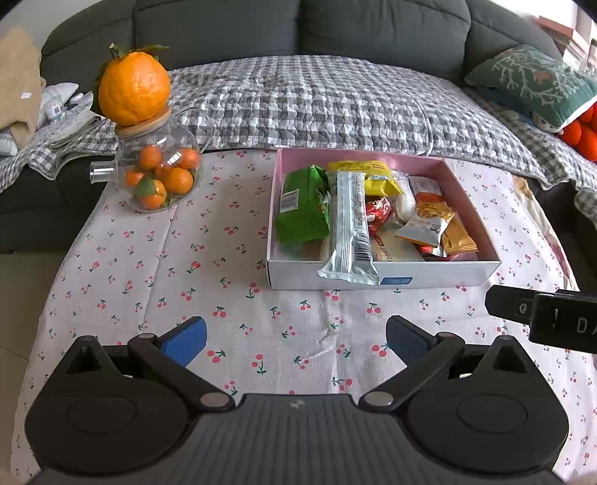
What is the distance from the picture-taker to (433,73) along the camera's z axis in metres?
0.679

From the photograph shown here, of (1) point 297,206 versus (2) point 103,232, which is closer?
(1) point 297,206

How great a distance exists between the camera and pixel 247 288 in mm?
280

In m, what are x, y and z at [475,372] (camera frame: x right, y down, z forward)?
(0.052, 0.034, 0.063)

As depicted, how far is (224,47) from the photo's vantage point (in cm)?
66.6

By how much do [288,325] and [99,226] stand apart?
31.9cm

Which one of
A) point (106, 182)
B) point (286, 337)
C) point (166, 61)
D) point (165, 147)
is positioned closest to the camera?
point (286, 337)

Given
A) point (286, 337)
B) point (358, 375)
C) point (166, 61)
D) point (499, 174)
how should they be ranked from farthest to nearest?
point (166, 61) → point (499, 174) → point (286, 337) → point (358, 375)

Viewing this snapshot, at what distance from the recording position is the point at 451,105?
485 mm

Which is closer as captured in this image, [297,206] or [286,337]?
[286,337]

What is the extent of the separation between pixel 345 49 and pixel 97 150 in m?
0.718

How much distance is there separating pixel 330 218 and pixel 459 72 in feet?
2.923

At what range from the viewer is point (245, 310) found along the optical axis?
0.264 metres

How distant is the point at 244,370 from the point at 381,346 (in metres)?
0.125

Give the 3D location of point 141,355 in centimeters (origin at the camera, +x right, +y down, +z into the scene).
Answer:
(-5.0, 3.3, 7.6)

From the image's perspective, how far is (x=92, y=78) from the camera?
2.149ft

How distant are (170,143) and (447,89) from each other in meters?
0.735

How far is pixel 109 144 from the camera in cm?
40.5

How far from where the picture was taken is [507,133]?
445mm

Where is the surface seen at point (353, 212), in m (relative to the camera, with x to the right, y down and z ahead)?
(0.051, -0.036, 0.239)

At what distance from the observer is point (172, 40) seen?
63.6cm

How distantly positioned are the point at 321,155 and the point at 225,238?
6.74 inches

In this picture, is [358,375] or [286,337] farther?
[286,337]
